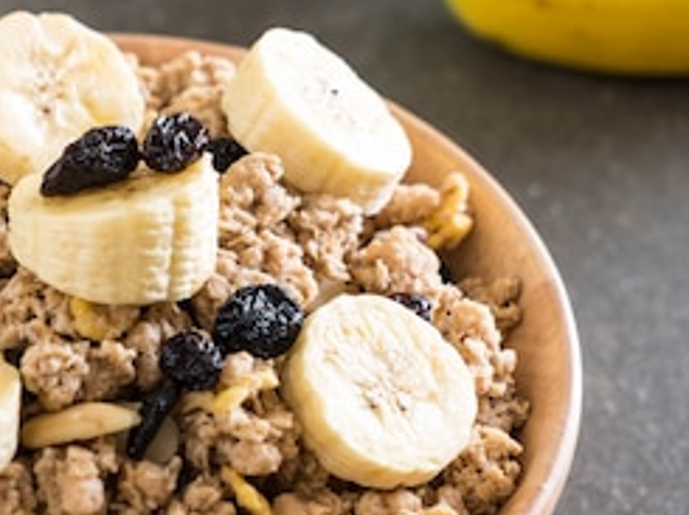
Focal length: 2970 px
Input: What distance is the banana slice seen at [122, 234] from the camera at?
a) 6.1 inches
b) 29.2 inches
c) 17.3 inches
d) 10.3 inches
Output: c
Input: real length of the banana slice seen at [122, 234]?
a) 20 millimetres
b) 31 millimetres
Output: b
